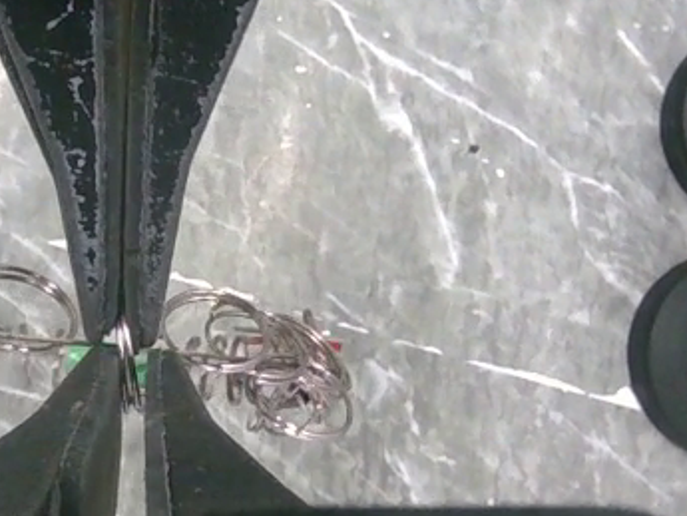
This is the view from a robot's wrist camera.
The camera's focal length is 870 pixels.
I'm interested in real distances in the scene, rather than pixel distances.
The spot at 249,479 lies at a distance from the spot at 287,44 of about 0.403 metres.
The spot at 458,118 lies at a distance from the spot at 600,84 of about 0.080 metres.
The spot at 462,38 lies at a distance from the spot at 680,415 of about 0.225 metres.
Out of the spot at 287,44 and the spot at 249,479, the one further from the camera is the spot at 287,44.
